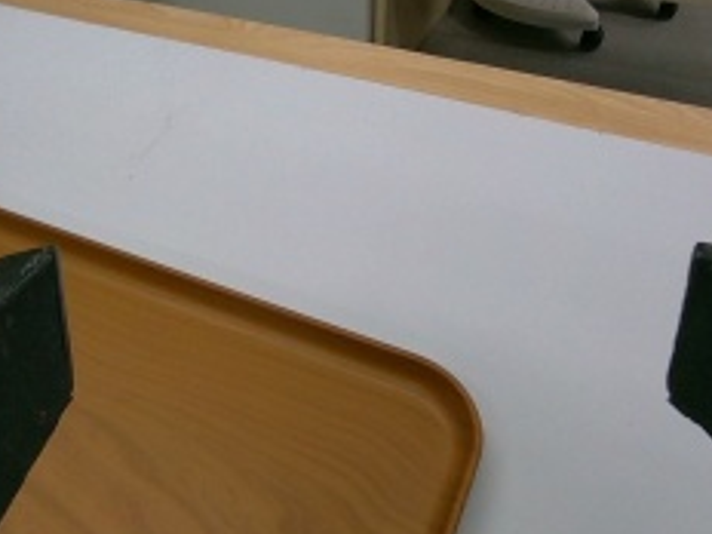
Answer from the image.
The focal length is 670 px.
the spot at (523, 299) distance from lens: 303 mm
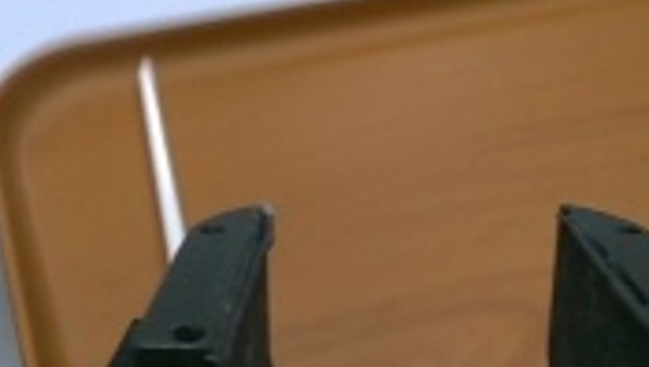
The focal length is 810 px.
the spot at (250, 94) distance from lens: 245 mm
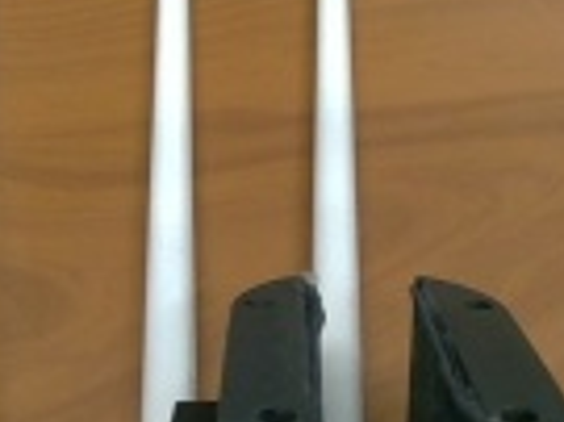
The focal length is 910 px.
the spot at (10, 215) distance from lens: 131 mm
